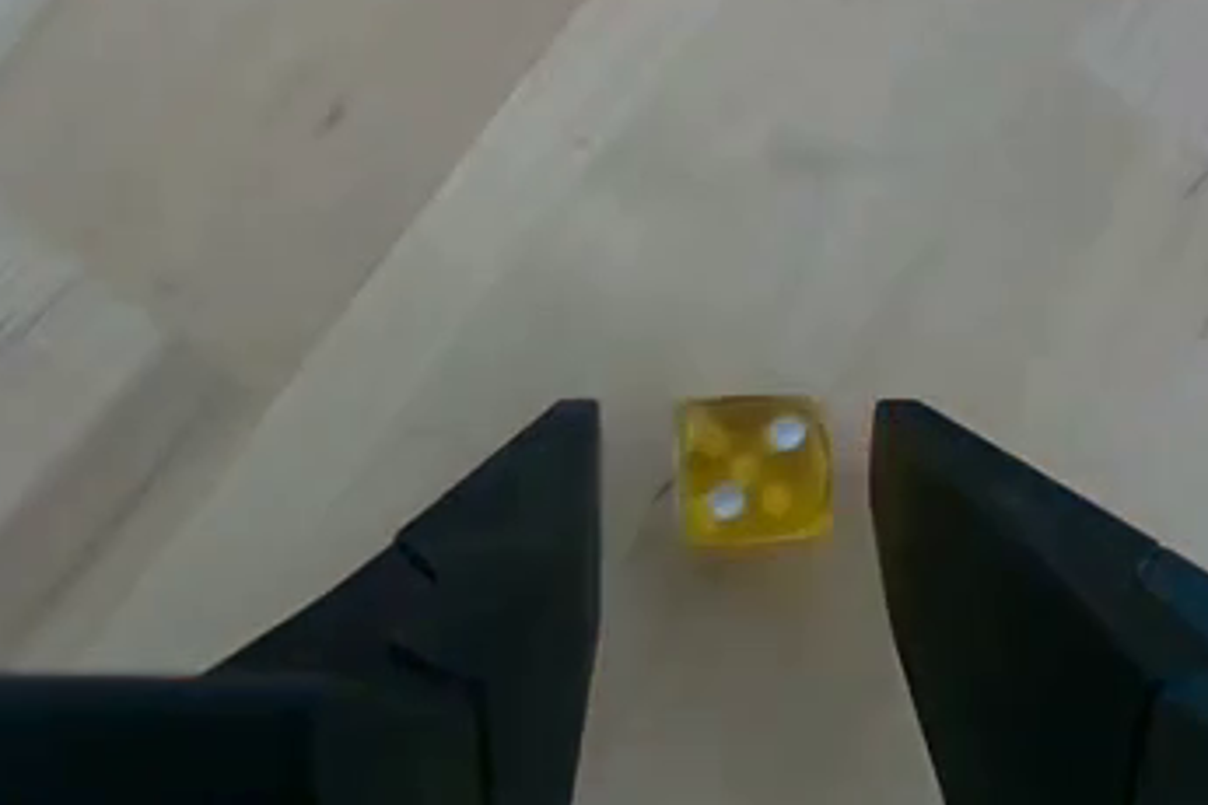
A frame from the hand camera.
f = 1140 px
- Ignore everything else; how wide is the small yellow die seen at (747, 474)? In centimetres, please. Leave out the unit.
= 1.6
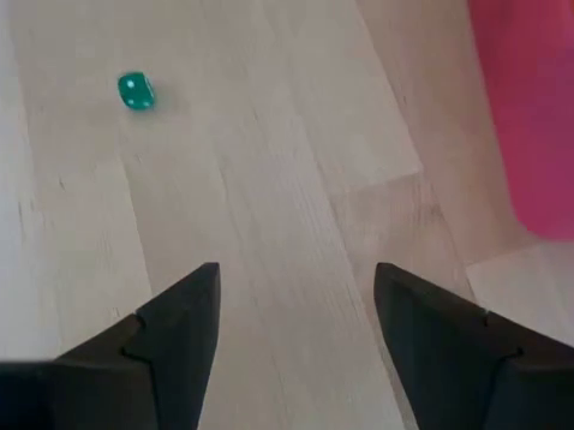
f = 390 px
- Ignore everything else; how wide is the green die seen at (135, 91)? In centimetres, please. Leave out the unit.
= 1.6
